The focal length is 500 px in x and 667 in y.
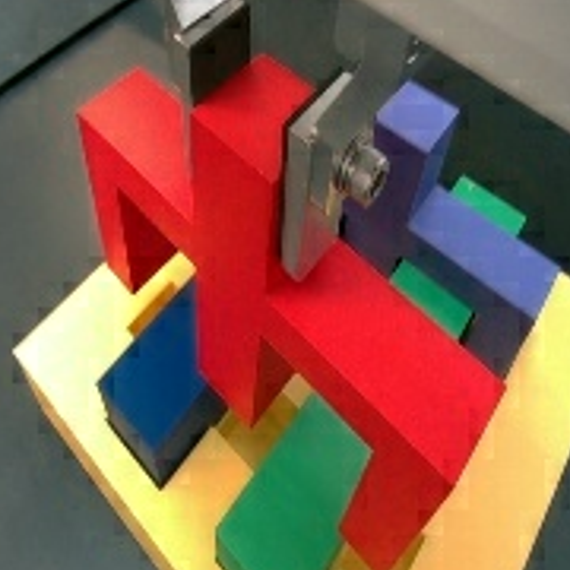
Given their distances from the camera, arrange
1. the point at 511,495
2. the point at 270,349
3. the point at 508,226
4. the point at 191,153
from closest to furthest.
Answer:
the point at 191,153 < the point at 270,349 < the point at 511,495 < the point at 508,226

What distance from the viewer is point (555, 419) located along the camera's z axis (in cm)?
24.9

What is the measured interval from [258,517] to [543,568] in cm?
17.3

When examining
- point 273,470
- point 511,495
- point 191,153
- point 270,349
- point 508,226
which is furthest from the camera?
point 508,226

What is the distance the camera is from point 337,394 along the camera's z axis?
0.141m

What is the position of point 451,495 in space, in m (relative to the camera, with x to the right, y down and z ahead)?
(0.074, 0.071, 0.227)

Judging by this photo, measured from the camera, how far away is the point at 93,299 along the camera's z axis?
0.854 ft

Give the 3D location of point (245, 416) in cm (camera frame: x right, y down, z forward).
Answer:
(-1.6, 3.9, 19.1)

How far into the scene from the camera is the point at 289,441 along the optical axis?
0.664ft

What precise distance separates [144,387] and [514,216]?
0.660 feet

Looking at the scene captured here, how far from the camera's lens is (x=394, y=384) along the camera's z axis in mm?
134

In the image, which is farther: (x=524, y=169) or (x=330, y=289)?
(x=524, y=169)

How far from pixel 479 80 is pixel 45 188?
32.0 cm

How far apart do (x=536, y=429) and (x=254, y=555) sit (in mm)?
148

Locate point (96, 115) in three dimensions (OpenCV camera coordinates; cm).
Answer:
(-6.8, -4.6, 17.4)

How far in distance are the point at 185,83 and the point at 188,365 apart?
111mm

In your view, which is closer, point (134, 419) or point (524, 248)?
point (134, 419)

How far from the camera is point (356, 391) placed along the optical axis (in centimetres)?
13.3

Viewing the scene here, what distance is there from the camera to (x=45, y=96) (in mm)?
423

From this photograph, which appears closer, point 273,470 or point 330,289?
point 330,289

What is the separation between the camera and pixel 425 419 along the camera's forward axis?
0.427 ft

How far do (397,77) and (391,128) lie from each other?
0.411ft

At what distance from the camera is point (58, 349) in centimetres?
24.4
